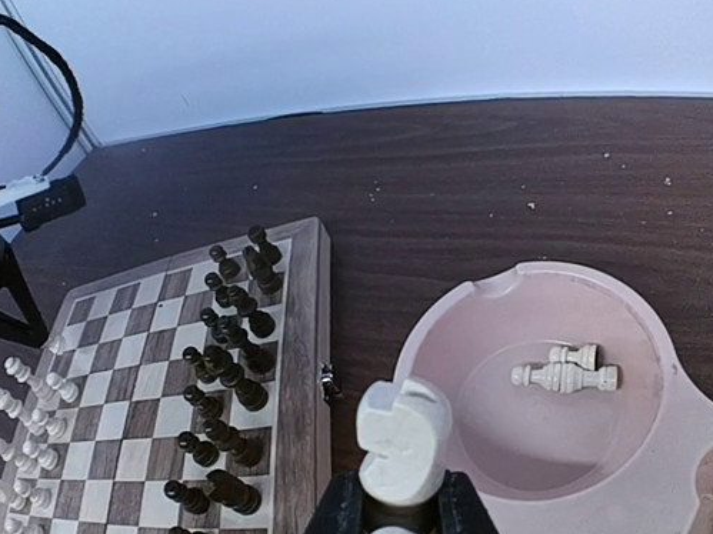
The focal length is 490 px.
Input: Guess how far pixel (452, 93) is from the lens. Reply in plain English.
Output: Around 51.0 cm.
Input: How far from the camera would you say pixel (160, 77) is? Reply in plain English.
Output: 64.9 cm.
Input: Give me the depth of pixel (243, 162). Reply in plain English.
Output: Estimated at 53.9 cm.
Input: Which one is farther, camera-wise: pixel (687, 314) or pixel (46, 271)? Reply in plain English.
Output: Looks like pixel (46, 271).
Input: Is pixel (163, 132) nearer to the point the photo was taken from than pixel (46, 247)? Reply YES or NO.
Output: NO.
